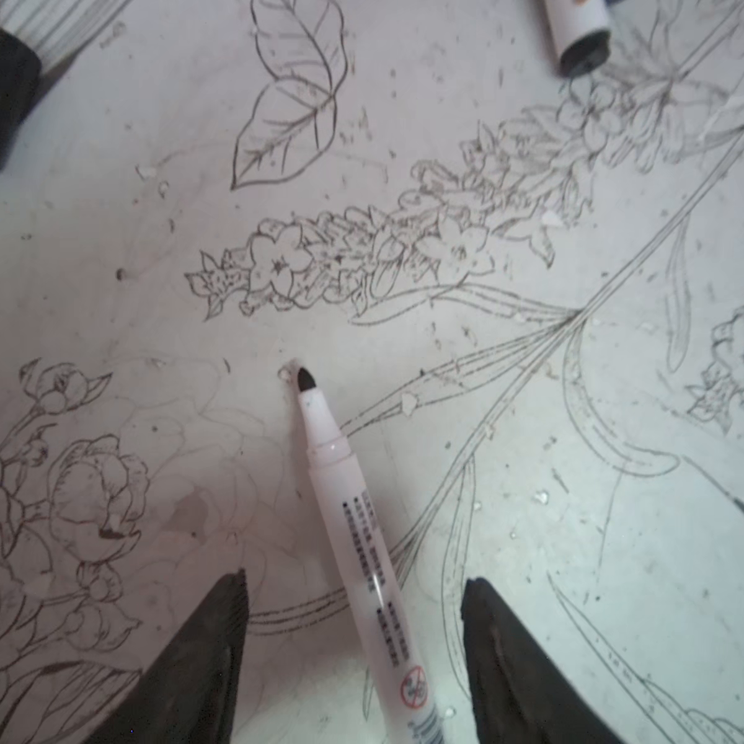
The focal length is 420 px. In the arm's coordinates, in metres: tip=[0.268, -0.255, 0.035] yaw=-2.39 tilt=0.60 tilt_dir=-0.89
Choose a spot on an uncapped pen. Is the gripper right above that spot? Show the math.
Uncapped pen: at (348, 534)
Spot straight below the gripper: (347, 584)
Gap right in the image ≈ 0.000 m
Gap up in the image ≈ 0.011 m
Image right, in the arm's axes = (cos(yaw), sin(yaw)) = (cos(-2.39), sin(-2.39)) = (-0.731, -0.683)
Image up, in the arm's axes = (-sin(yaw), cos(yaw)) = (0.683, -0.731)
Move = gap right × image right + gap up × image up = 0.000 × (-0.731, -0.683) + 0.011 × (0.683, -0.731) = (0.008, -0.008) m
Target = tip + move = (0.268, -0.255) + (0.008, -0.008) = (0.276, -0.263) m
Length of the move = √(0.008² + (-0.008)²) = 0.011 m
Lined up (within 0.02 m)? 0.011 < 0.02, so yes
